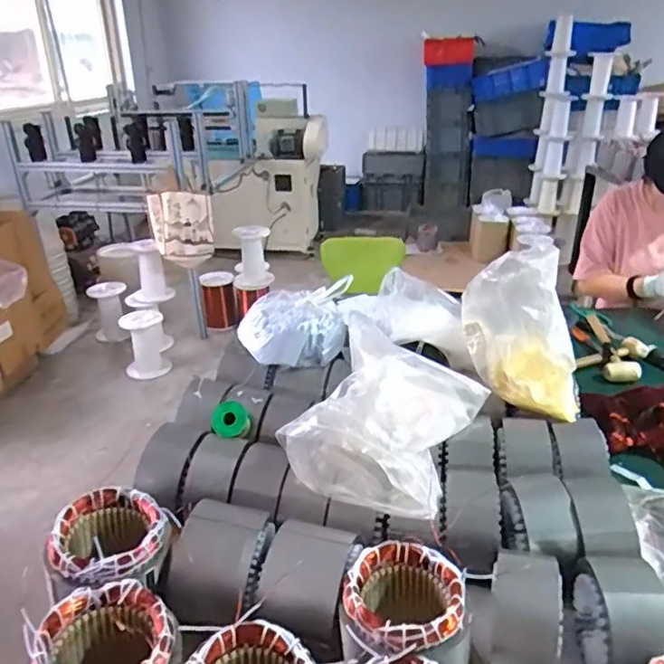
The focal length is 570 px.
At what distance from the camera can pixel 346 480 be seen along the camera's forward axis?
863 mm

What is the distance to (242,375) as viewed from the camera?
45.03 inches

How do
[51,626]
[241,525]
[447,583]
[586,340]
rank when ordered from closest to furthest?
[51,626], [447,583], [241,525], [586,340]

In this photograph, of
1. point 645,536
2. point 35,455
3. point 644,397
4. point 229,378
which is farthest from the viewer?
point 35,455

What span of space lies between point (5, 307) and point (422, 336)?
219.1cm

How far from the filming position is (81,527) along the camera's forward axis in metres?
0.802

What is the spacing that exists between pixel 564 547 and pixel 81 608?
62.4cm

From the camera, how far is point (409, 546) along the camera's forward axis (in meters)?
0.747

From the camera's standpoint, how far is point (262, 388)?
1141 millimetres

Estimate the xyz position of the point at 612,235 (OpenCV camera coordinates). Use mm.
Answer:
(942, -323, 1924)

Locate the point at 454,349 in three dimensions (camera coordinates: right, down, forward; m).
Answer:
(0.250, 0.036, 1.171)

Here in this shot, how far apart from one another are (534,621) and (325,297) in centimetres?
77.4

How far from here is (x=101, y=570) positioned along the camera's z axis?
0.699 meters

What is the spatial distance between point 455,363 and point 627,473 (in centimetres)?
37.0

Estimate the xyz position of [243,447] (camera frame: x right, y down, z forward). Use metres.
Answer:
(-0.148, 0.193, 0.960)

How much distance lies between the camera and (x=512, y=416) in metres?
1.064

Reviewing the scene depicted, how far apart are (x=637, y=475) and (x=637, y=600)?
1.428 feet

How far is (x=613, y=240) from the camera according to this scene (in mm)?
1923

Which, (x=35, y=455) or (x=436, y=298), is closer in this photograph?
(x=436, y=298)

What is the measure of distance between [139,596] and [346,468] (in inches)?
13.16

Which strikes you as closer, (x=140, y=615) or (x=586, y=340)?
(x=140, y=615)

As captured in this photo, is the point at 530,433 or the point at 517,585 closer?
the point at 517,585

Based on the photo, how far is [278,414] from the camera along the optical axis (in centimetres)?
106.9
